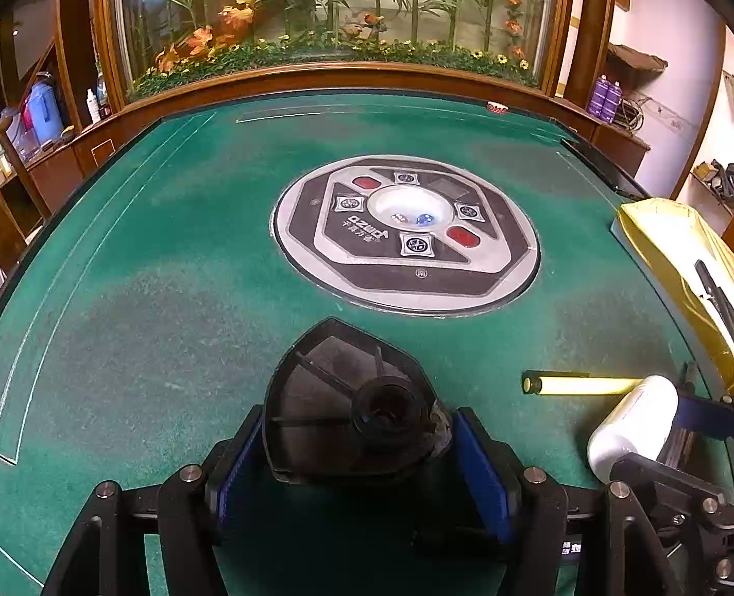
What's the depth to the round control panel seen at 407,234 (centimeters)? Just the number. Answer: 20.2
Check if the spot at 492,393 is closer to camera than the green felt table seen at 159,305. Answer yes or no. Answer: yes
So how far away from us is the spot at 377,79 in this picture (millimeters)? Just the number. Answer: 961
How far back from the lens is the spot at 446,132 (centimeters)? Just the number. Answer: 35.4
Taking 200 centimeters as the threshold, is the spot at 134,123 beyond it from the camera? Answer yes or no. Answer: no
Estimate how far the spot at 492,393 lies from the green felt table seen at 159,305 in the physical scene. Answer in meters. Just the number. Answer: 0.185
